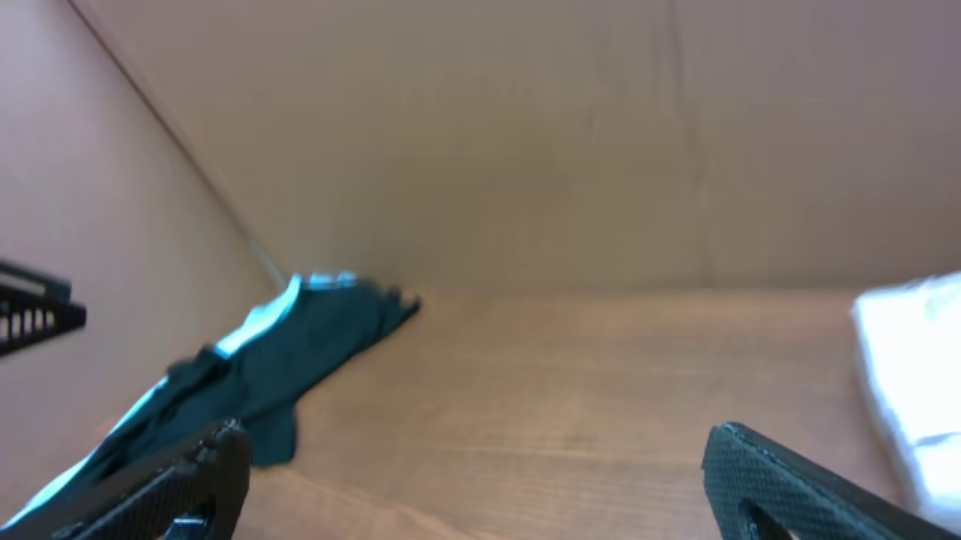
To be level with the cloth located at 906,314, the gripper must still advance 25.5 cm.
The lateral shift required before the jaws line up with the cloth located at 906,314 is 33.0 cm right.
